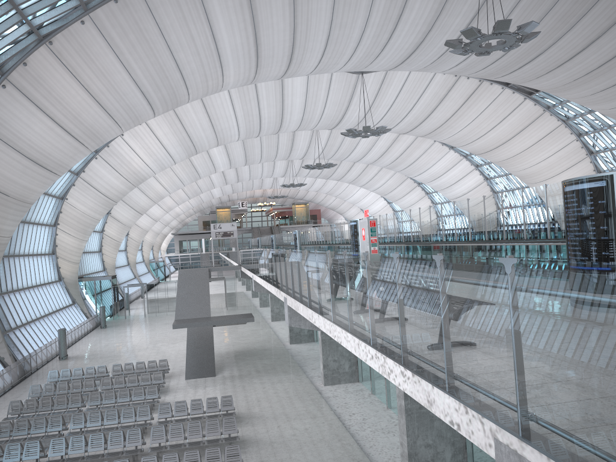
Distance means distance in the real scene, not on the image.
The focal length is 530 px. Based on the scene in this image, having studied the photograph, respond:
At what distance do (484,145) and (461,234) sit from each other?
38.0 meters

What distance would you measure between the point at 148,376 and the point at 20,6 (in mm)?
15535

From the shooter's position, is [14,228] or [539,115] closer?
[14,228]

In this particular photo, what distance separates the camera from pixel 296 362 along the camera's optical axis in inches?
1095

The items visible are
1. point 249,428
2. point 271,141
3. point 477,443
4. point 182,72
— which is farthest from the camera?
point 271,141

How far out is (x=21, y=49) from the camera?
2152cm

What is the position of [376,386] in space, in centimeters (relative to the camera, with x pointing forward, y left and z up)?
(2083, -269, -607)

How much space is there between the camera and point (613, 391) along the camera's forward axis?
7.73ft

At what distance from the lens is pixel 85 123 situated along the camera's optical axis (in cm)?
2657

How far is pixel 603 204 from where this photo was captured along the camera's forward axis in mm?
7155

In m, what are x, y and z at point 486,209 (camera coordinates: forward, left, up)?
(15.45, -5.18, 0.64)

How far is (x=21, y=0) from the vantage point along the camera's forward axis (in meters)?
18.9

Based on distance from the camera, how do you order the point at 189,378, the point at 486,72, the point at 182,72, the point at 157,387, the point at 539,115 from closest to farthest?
the point at 157,387 < the point at 189,378 < the point at 182,72 < the point at 486,72 < the point at 539,115

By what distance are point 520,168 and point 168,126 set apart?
34.4 metres

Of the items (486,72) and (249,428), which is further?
(486,72)

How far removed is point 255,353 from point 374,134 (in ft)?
67.0

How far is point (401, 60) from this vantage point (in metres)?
32.9

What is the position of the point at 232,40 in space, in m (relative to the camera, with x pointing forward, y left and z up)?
(26.46, 3.74, 9.44)

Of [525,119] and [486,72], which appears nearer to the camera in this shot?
[486,72]

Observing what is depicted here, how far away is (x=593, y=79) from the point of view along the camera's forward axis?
33.8 metres

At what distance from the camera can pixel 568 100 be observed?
39.9 m

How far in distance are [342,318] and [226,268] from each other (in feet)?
79.1

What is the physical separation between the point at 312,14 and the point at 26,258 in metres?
25.6
